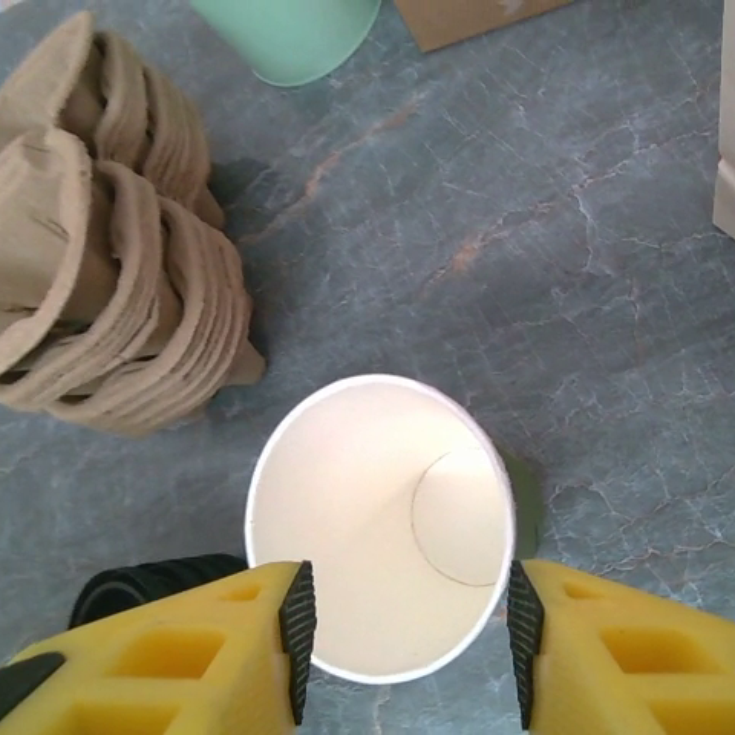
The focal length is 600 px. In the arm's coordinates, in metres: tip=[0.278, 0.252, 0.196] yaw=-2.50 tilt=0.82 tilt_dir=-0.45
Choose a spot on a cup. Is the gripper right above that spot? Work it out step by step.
Cup: pixel (380, 483)
Spot straight below the gripper: (599, 543)
Offset right in the picture ≈ -0.081 m
Offset up in the picture ≈ 0.025 m
Picture right, in the arm's axes = (cos(yaw), sin(yaw)) = (cos(-2.50), sin(-2.50)) = (-0.801, -0.598)
Picture up, in the arm's axes = (-sin(yaw), cos(yaw)) = (0.598, -0.801)
Move = offset right * picture right + offset up * picture up = -0.081 * (-0.801, -0.598) + 0.025 * (0.598, -0.801) = (0.080, 0.028) m
Target = tip + move = (0.278, 0.252) + (0.080, 0.028) = (0.358, 0.280) m
Distance to move = sqrt(0.080^2 + 0.028^2) = 0.085 m
Lined up (within 0.02 m)? 0.085 >= 0.02, so no
